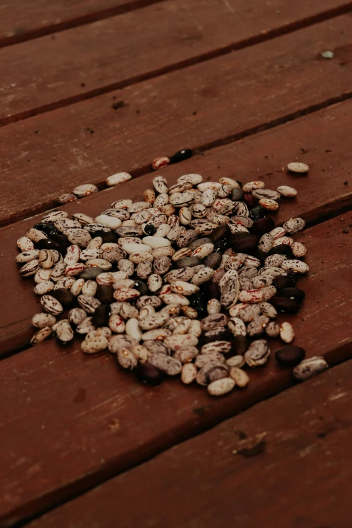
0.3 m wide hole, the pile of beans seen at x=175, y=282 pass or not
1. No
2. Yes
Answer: 2.
